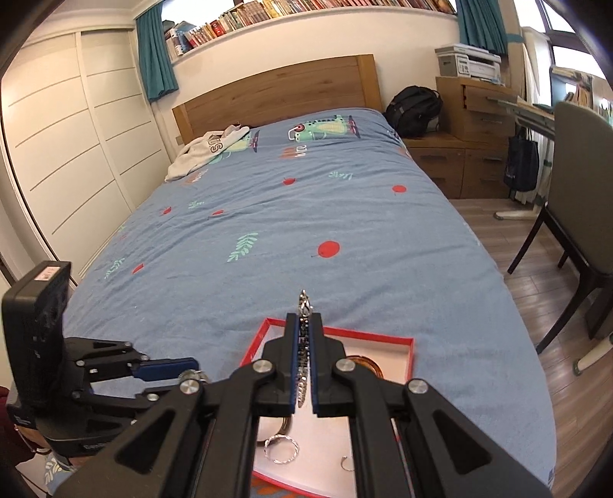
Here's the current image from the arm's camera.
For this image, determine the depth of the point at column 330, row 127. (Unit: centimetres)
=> 109.5 cm
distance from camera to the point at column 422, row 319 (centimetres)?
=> 29.5 cm
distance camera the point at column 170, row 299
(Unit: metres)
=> 0.440 m
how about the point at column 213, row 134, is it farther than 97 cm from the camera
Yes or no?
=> yes
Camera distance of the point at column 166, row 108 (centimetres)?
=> 145.5 cm
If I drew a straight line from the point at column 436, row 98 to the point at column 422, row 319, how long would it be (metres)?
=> 1.468 m
